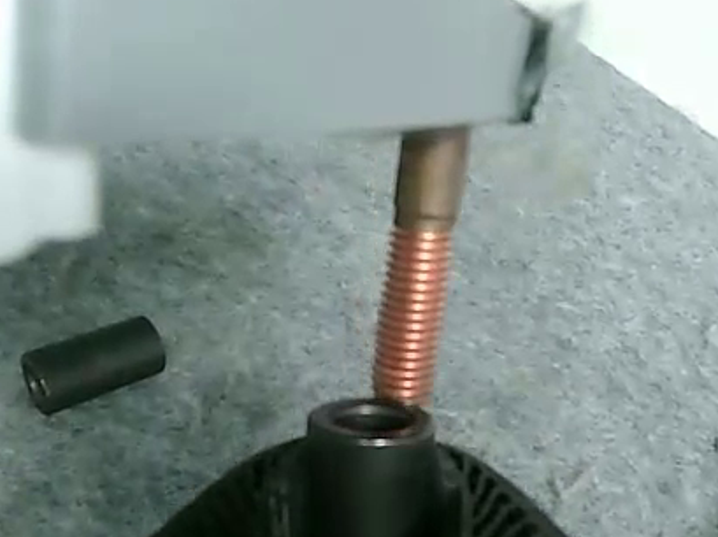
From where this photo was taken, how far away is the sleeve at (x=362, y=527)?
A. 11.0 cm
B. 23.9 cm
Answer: A
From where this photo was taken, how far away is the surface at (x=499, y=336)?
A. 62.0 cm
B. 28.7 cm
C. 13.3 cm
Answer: B
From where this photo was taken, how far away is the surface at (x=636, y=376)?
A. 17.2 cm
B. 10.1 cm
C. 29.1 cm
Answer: C
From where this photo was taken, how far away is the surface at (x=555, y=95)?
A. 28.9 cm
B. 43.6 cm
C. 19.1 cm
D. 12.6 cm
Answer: B
